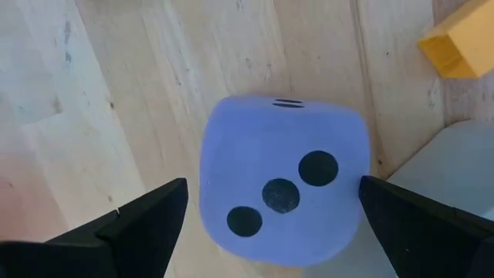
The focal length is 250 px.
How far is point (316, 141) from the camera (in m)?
0.104
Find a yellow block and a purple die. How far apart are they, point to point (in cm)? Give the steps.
Yellow block: pixel (462, 46), depth ≈ 13.1 cm
Purple die: pixel (282, 196), depth ≈ 11.1 cm
Offset across the image ≈ 12.3 cm
Depth offset = 13.1 - 11.1 = 2.0 cm
Total distance = sqrt(offset across the image^2 + depth offset^2) = sqrt(12.3^2 + 2.0^2) = 12.5 cm
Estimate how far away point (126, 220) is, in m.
0.068
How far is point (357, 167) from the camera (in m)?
0.105
